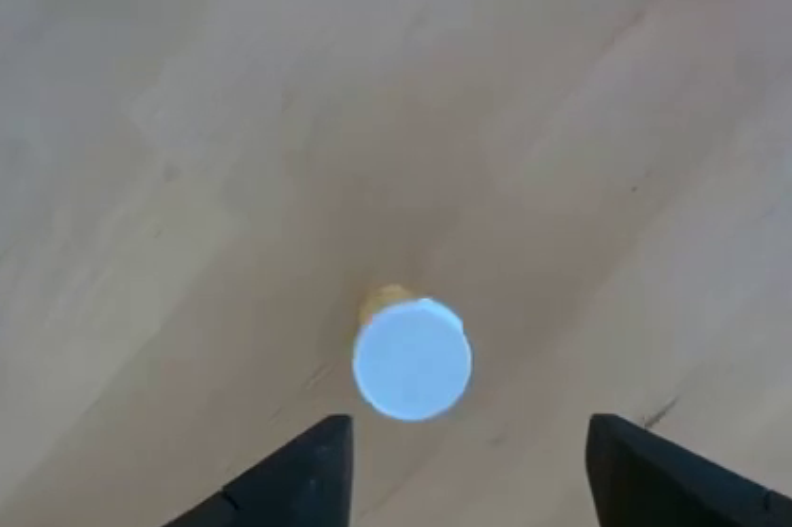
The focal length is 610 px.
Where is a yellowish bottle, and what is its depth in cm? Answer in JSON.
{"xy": [413, 361], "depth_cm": 14.4}
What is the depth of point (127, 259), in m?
0.19
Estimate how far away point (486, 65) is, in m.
0.19
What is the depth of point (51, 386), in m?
0.19
